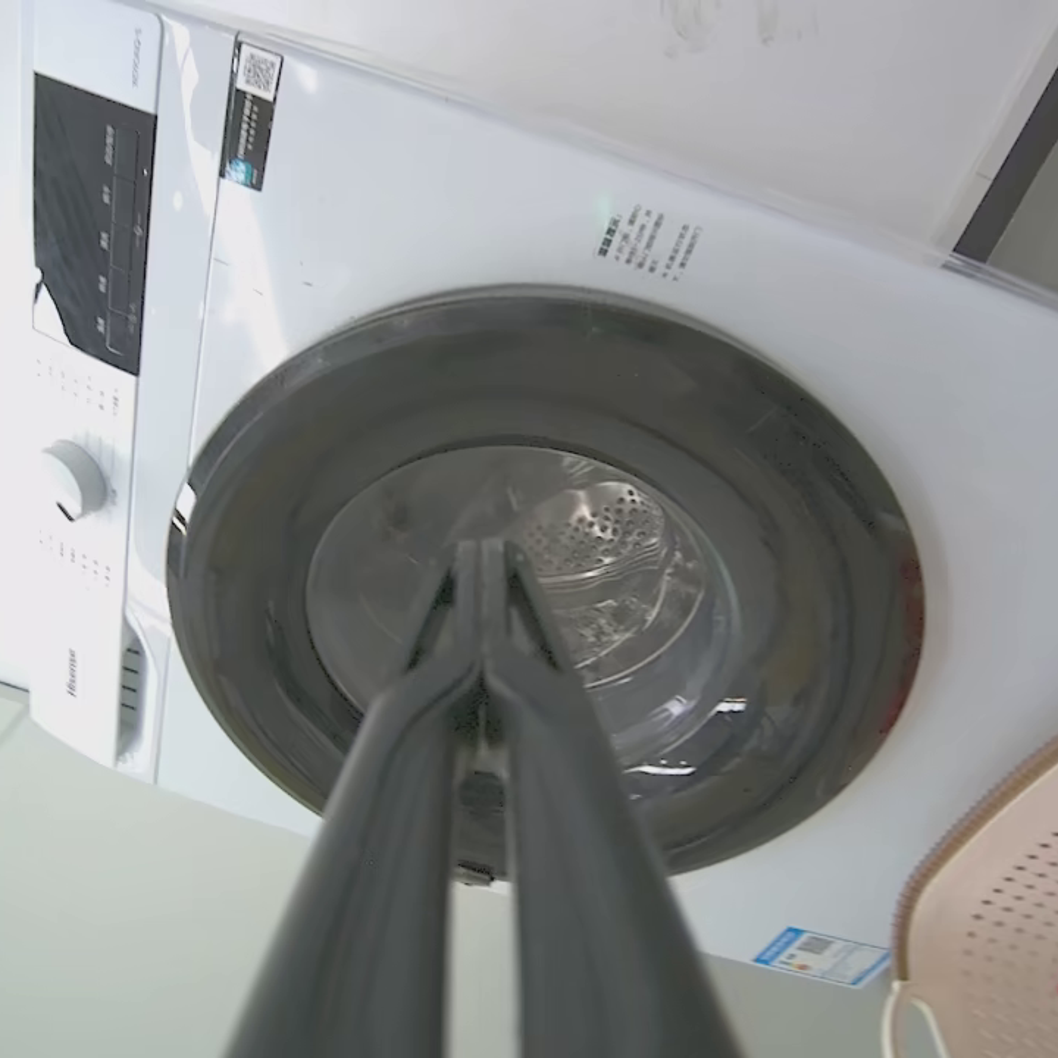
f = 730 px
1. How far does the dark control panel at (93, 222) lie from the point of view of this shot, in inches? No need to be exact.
Roughly 17 in
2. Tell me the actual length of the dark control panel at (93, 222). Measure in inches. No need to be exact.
Roughly 6 in
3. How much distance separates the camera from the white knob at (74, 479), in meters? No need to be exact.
Roughly 0.50 m
